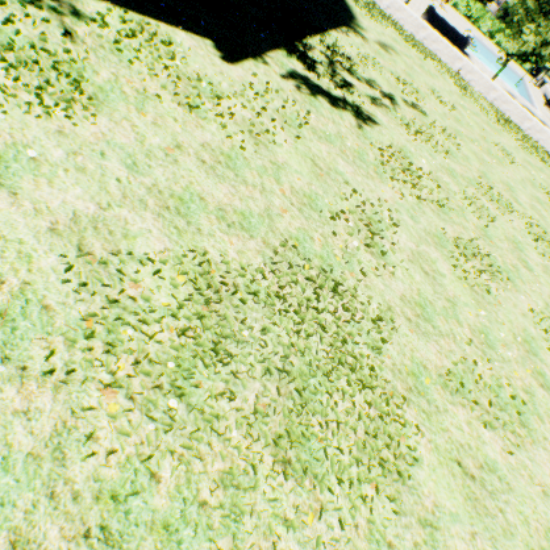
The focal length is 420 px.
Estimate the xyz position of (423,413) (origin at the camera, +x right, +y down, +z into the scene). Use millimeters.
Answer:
(1985, 1843, 5470)

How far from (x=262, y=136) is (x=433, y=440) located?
225 inches

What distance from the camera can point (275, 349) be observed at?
16.1 feet

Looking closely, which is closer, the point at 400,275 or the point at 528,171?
the point at 400,275

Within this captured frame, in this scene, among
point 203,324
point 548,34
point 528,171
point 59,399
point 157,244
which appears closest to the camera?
point 59,399

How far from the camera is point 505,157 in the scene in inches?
630

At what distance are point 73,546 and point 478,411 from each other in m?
5.26

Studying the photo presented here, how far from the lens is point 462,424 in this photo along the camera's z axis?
570cm

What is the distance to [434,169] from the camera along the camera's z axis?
11171mm

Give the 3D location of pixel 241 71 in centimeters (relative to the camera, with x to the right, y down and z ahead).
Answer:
(-66, -426, 882)

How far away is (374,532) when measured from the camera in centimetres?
420

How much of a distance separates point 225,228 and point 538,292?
8.21 meters

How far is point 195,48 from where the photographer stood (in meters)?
8.43

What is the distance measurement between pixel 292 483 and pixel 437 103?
51.6ft

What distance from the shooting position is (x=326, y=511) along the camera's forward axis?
4113 millimetres

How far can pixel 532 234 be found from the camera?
12.0m

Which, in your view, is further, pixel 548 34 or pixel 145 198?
pixel 548 34

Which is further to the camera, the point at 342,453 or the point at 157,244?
the point at 157,244

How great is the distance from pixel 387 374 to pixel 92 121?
5.15 meters

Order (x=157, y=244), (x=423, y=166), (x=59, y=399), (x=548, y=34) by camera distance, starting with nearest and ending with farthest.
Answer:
(x=59, y=399)
(x=157, y=244)
(x=423, y=166)
(x=548, y=34)

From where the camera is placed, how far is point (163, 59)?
7.59 meters

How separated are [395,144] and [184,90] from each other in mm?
5864

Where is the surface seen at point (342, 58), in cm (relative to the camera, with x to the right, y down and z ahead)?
(217, -683, 1289)
